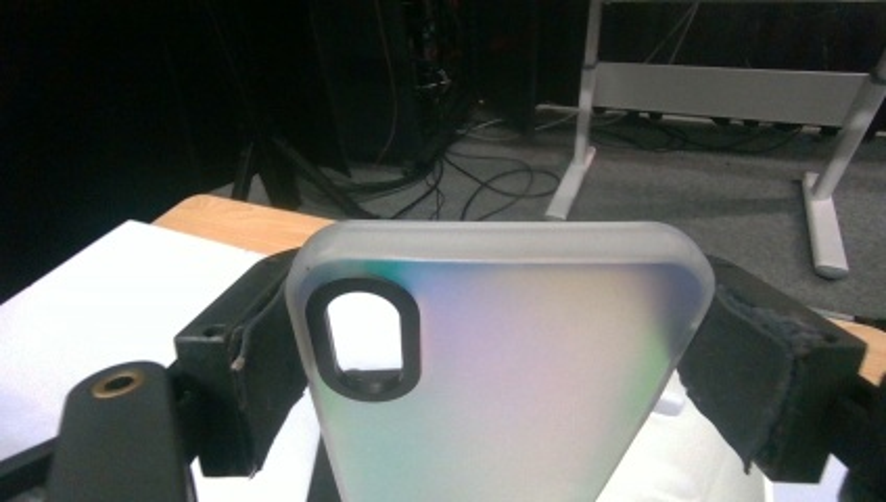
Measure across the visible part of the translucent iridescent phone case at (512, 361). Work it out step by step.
Actual size ≈ 6.1 cm
Edge pixels: (304, 361), (675, 361)
Apparent size = 675 − 304 = 371 px
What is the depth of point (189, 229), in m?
0.569
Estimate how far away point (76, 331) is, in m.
0.425
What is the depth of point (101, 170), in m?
1.116
